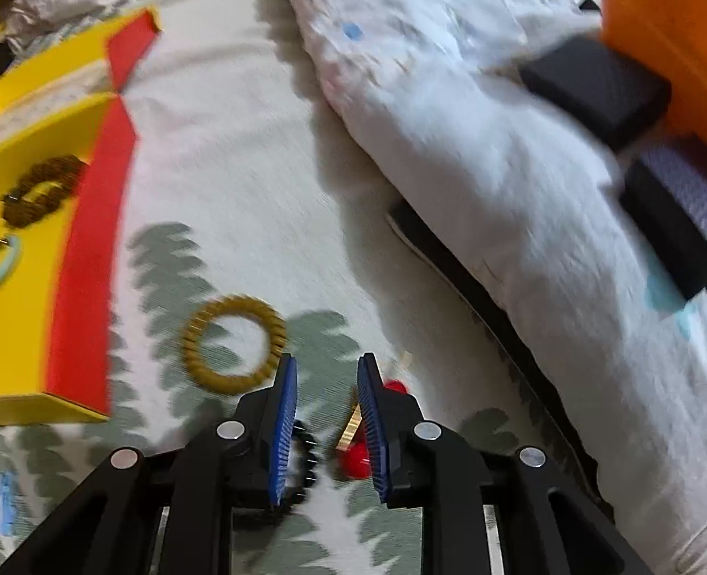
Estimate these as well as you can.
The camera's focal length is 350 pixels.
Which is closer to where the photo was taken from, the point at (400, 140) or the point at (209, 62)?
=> The point at (400, 140).
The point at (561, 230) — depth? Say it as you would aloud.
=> Five inches.
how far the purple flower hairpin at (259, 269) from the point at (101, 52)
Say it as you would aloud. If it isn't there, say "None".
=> None
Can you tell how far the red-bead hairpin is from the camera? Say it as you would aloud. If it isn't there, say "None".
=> Six inches.
